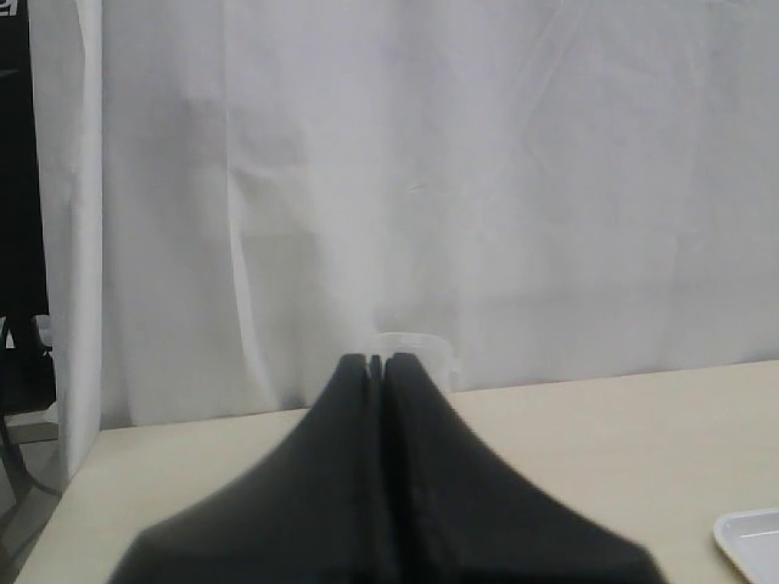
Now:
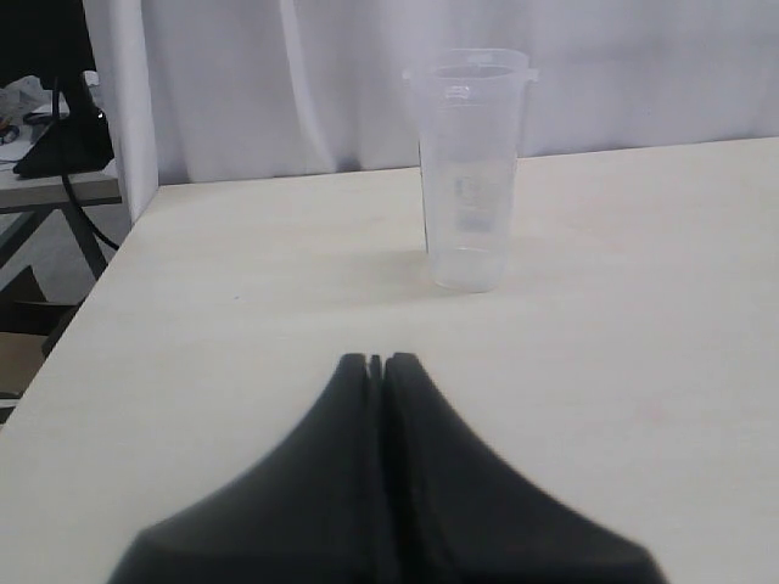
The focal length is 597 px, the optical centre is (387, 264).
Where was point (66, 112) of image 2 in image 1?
[11, 346]
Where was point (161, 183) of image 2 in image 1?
[102, 428]
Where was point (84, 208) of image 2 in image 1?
[21, 451]
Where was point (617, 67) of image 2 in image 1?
[532, 314]
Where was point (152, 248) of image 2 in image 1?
[88, 514]
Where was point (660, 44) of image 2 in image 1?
[566, 295]
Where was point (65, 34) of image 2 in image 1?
[20, 281]
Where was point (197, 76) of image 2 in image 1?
[149, 329]
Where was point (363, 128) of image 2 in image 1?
[306, 369]
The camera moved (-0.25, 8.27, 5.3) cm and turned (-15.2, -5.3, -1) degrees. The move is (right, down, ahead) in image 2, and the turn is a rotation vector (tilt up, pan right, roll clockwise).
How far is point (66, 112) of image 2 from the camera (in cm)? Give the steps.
Match in image 1: (11, 346)
Lens distortion: small
With the camera's turn undone = (11, 346) rotated by (15.2, 5.3, 1) degrees = (84, 181)
Shift in y = 181 - 112 = 69 px
Pixels from centre = 181 - 264 = -83 px
Depth = (focal length · move down - pixels from centre · move ahead) / shift = (597 · 8.27 - (-83) · 5.3) / 69 = (4937.19 - (-439.9)) / 69 = 5377.09 / 69 = 77.9 cm
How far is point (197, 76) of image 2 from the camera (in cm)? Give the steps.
Match in image 1: (149, 329)
Lens distortion: small
With the camera's turn undone = (149, 329) rotated by (15.2, 5.3, 1) degrees = (210, 166)
Shift in y = 166 - 76 = 90 px
Pixels from centre = 166 - 264 = -98 px
Depth = (focal length · move down - pixels from centre · move ahead) / shift = (597 · 8.27 - (-98) · 5.3) / 90 = (4937.19 - (-519.4)) / 90 = 5456.59 / 90 = 60.6 cm
